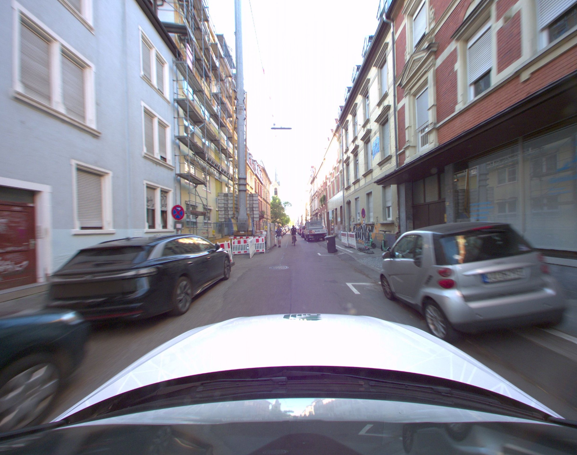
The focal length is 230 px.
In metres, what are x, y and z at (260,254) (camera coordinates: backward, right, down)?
(-14.00, -1.68, 1.63)

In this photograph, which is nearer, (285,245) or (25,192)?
(25,192)

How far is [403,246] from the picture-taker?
160 inches

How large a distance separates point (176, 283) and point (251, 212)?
49.4 feet

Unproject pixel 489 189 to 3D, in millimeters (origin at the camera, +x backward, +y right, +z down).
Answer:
(-6531, 6028, -1111)

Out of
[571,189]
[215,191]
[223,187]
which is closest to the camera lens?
[571,189]

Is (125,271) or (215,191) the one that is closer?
(125,271)

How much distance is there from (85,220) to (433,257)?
9836 mm

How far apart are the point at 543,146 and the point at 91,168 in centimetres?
1280

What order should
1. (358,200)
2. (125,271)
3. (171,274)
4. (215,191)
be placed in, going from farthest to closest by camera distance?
(215,191), (358,200), (171,274), (125,271)

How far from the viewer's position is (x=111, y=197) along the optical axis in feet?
28.3

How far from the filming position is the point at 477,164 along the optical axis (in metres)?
6.97

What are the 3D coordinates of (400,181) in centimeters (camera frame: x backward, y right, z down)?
(-1036, 527, -210)

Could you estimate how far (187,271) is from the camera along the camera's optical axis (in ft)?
15.4

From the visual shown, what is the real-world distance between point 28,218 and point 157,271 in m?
5.24

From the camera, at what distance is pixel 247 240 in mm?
14706

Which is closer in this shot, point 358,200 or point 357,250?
point 357,250

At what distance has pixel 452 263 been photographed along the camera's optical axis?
2885 mm

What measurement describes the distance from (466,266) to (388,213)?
1100cm

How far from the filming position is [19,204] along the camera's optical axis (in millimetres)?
6013

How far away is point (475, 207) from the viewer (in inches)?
277

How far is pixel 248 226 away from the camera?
678 inches

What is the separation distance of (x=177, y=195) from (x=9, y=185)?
286 inches
